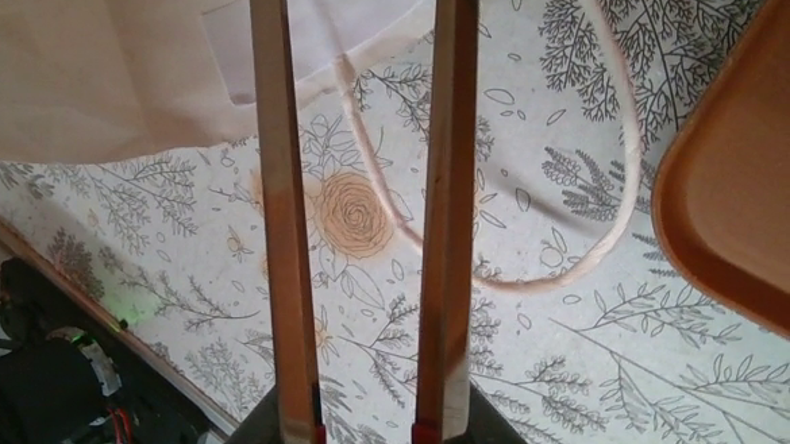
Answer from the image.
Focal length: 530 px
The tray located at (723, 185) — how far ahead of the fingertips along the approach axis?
7.7 cm
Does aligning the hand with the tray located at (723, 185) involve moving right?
yes
